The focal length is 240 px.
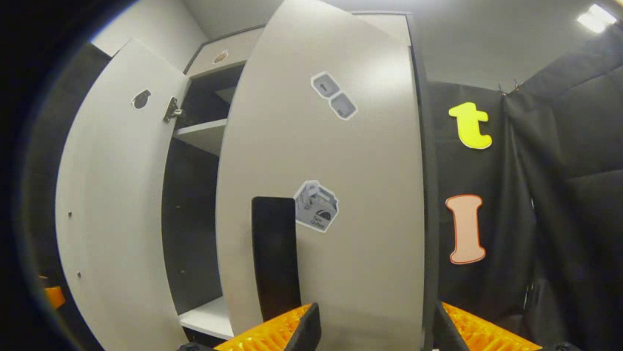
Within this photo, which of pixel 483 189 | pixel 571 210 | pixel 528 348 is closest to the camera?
pixel 528 348

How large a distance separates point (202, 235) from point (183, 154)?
0.219m

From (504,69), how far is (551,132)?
2.111ft

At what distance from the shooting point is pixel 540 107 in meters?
0.600

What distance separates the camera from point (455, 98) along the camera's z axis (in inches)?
38.53

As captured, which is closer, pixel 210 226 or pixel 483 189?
pixel 210 226

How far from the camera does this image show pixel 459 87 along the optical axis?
985 millimetres

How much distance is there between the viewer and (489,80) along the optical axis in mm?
942

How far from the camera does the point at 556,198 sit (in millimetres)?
511

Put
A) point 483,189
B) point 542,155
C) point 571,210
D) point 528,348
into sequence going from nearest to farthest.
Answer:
point 528,348 → point 571,210 → point 542,155 → point 483,189

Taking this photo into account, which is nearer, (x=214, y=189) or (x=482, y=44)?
(x=214, y=189)

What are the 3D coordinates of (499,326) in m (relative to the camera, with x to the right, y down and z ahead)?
(0.782, 0.748, 0.584)

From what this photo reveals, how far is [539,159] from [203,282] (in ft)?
4.080

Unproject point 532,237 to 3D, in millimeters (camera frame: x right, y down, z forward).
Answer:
(909, 268, 635)

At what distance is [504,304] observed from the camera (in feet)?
2.022

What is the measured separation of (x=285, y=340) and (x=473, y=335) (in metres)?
0.096

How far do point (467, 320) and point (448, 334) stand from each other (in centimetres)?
1.4

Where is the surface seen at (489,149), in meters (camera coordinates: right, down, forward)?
(0.808, -0.170, 0.874)

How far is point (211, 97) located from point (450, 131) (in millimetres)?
980

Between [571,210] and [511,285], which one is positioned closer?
[571,210]

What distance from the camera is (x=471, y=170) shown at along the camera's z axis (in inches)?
34.49

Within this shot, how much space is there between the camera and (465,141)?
91.5 centimetres

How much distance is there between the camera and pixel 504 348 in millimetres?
48
